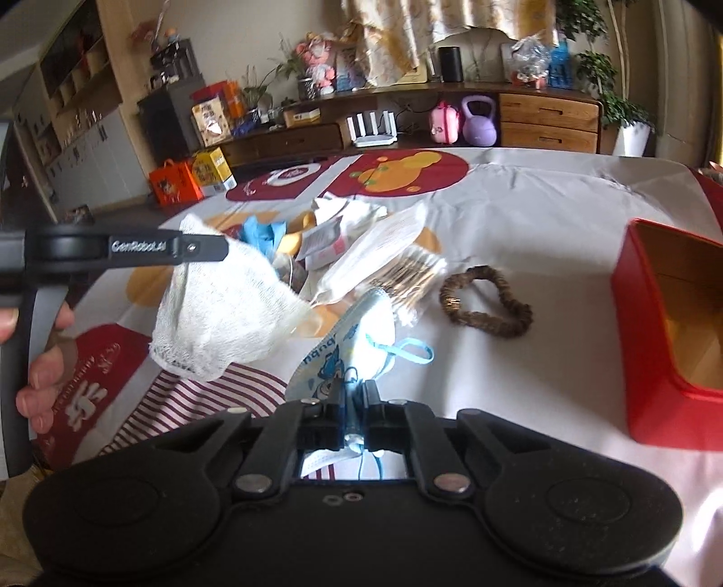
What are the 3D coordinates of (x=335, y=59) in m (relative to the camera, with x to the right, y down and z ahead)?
(-0.120, -1.480, 1.612)

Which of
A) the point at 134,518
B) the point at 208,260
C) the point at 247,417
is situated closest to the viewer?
the point at 134,518

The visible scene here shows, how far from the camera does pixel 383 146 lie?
170.6cm

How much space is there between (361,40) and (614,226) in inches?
68.53

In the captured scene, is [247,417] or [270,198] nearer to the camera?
[247,417]

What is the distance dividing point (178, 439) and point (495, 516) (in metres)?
0.071

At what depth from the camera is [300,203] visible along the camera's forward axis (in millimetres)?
489

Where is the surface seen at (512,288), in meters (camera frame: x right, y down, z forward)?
(0.137, -0.017, 0.271)

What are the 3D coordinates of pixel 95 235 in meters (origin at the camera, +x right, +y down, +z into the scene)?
(-0.106, -0.029, 0.105)

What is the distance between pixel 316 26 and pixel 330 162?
1.659 meters

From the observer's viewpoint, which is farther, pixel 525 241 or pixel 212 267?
pixel 525 241

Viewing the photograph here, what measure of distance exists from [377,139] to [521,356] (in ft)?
5.843

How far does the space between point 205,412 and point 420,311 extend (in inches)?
7.34

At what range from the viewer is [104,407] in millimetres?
254

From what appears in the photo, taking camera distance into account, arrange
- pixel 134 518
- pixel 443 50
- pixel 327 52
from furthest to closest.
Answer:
pixel 327 52 > pixel 443 50 > pixel 134 518

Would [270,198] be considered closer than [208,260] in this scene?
No

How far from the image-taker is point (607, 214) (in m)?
0.335

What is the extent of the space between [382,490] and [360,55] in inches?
79.43

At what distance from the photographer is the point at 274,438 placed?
0.073 metres

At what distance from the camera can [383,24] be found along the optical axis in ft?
4.250

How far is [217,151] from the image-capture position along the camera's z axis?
1.904 metres

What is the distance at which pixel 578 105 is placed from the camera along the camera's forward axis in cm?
108.7

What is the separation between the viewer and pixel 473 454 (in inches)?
2.84
